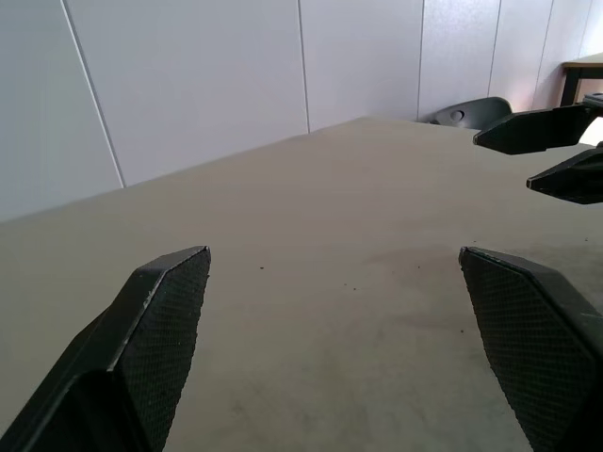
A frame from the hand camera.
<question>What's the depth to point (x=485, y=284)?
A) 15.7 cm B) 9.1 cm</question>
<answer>B</answer>
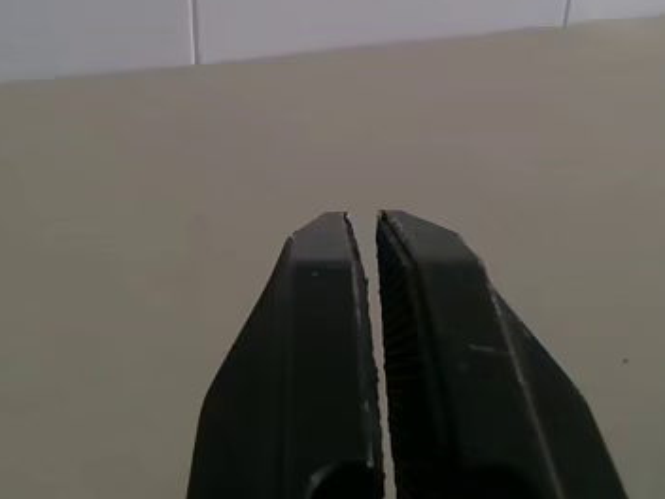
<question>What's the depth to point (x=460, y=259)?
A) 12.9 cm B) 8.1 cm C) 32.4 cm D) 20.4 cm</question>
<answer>B</answer>
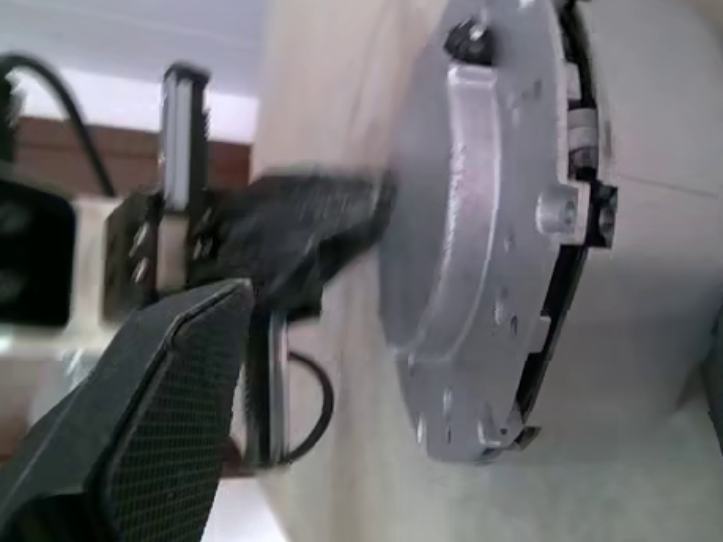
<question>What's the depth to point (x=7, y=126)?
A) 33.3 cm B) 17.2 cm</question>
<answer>B</answer>
